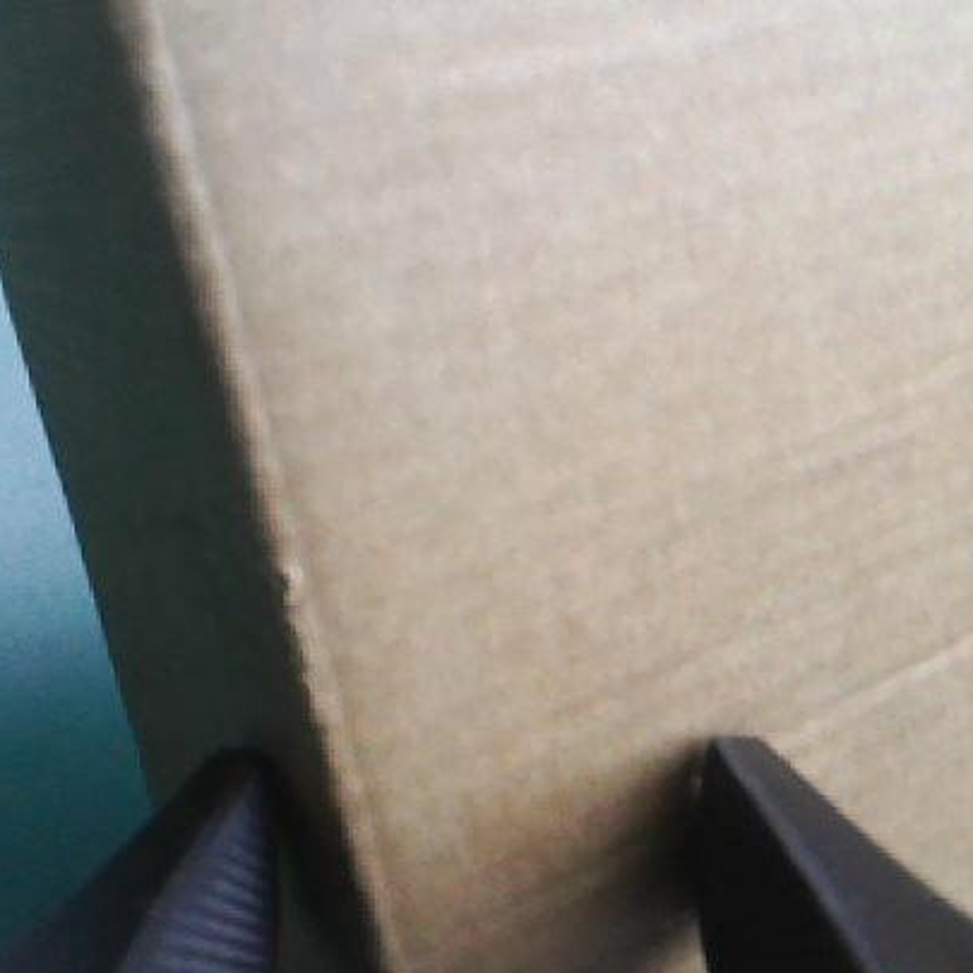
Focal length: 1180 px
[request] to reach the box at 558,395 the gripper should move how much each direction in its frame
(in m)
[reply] right: 0.005, up: 0.045 and forward: 0.001
